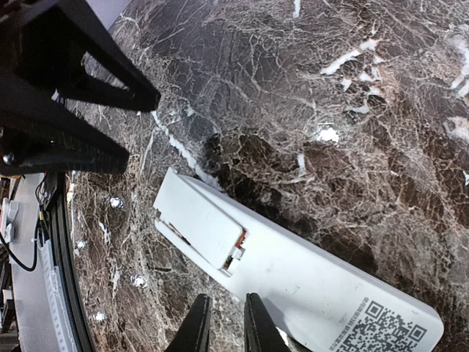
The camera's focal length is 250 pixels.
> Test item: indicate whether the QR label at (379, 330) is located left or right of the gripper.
right
